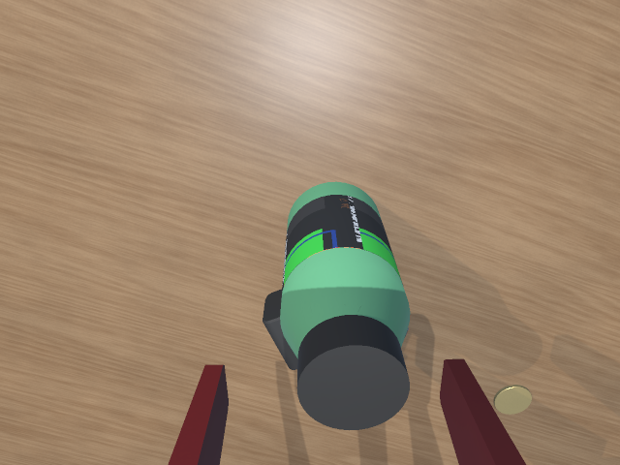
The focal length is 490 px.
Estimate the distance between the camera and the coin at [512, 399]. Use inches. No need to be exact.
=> 10 inches
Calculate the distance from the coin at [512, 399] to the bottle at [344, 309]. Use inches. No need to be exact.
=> 7 inches
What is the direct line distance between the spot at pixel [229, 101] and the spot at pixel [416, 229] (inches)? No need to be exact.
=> 4 inches
